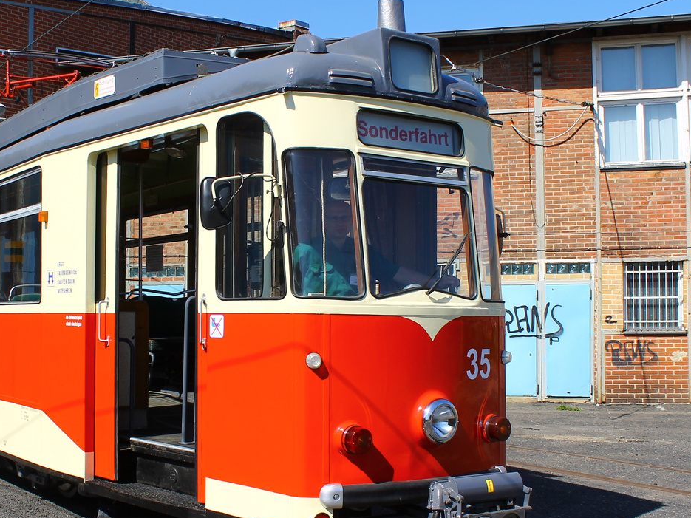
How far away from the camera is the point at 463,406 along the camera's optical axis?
16.4ft

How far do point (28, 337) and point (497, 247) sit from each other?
3.48 metres

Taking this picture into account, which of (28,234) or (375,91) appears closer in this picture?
(375,91)

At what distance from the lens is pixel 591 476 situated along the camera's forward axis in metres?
8.42

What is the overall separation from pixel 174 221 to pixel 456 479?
11.3ft

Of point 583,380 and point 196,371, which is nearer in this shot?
point 196,371

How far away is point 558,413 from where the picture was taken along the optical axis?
569 inches

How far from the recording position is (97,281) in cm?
566

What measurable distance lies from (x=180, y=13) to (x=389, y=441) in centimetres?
1808

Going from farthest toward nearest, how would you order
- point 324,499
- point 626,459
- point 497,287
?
point 626,459, point 497,287, point 324,499

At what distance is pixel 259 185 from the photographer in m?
4.75

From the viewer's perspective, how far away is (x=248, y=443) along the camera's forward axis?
15.3ft

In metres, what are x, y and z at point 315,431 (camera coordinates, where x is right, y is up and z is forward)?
(-0.15, -0.89, 4.42)

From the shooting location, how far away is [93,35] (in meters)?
19.3

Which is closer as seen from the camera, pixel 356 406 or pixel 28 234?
pixel 356 406

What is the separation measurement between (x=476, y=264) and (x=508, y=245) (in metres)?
11.8

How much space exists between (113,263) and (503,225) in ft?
8.28

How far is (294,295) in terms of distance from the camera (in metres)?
4.52

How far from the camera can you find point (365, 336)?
4.61 m

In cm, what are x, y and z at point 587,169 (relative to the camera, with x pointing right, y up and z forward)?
(439, 162, 1642)

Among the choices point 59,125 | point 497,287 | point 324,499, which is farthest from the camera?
point 59,125

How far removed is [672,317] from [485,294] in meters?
11.9

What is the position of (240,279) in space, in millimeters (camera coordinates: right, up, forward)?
(-592, -116, 4810)
